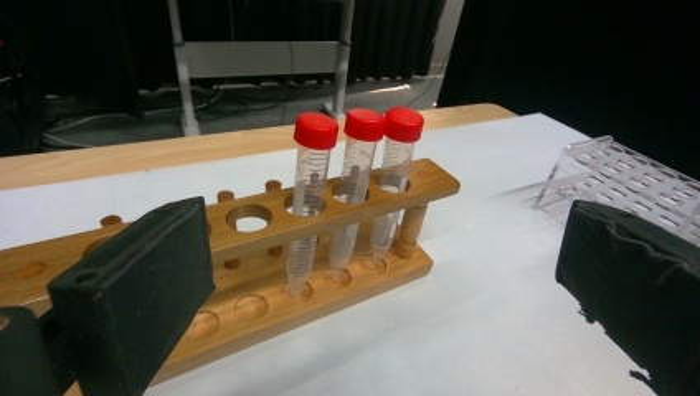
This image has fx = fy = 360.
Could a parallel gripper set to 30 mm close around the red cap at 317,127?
Yes.
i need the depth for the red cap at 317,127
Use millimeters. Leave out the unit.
168
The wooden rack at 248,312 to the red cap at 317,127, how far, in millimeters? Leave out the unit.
125
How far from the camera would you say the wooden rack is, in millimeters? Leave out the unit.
220
